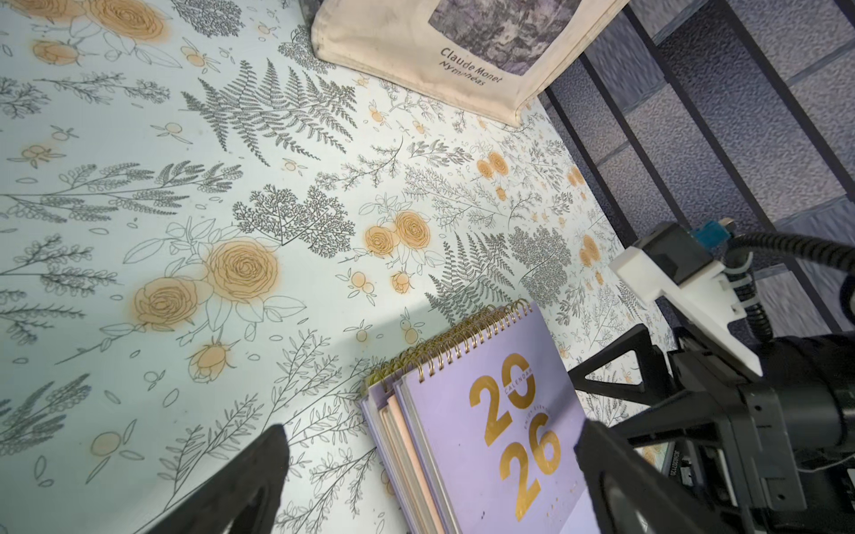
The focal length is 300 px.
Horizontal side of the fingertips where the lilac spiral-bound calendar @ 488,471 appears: right
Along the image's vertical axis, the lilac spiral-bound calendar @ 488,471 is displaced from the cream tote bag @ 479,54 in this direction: down.
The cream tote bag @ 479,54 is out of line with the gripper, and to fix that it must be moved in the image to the left.
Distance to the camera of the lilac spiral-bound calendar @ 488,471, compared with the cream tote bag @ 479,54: closer.
